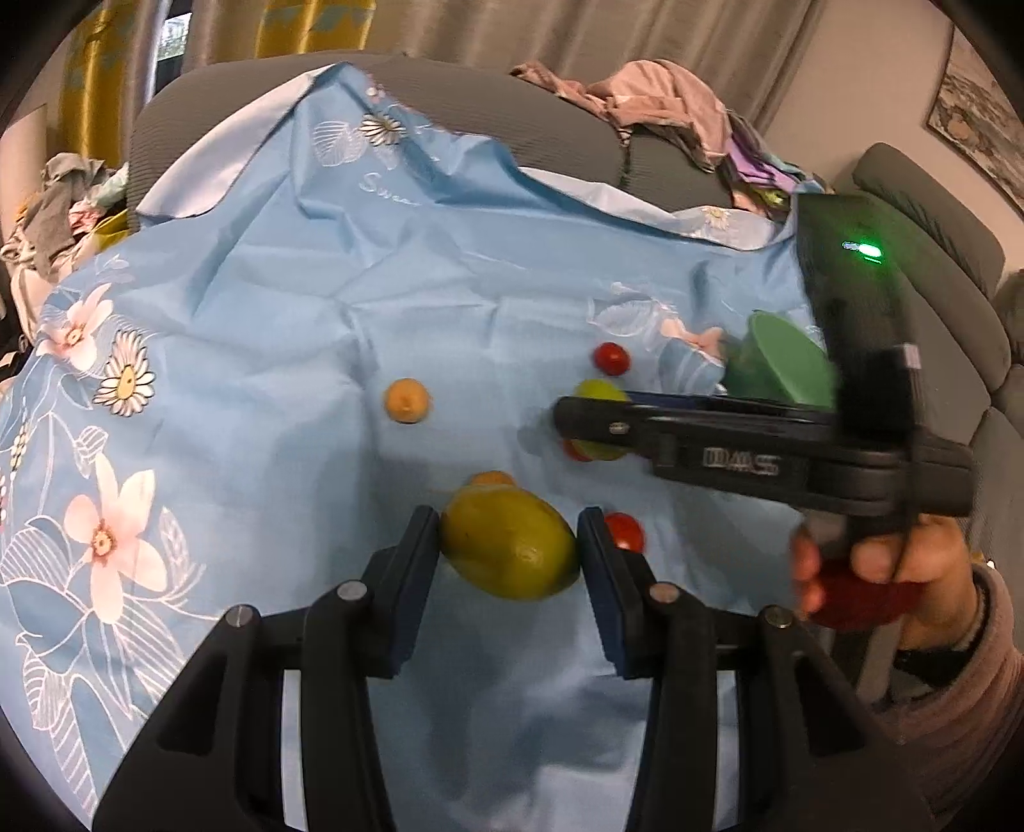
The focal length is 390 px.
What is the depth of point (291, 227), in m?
0.311
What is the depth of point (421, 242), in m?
0.306
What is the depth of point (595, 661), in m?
0.162
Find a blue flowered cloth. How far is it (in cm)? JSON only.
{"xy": [200, 446], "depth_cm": 16.5}
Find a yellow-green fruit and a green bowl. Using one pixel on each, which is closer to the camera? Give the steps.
Yellow-green fruit: at (506, 541), depth ≈ 10.3 cm
Green bowl: at (794, 371), depth ≈ 37.1 cm
Compare the depths: 10.3 < 37.1
Closer: yellow-green fruit
